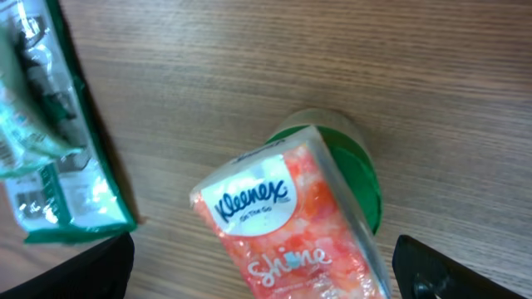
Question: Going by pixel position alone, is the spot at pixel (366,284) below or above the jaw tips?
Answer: below

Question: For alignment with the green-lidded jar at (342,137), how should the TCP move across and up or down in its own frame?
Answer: right: 3.6cm, up: 2.4cm

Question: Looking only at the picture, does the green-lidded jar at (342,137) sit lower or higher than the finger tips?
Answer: higher

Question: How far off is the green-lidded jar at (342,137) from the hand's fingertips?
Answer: approximately 6.2cm

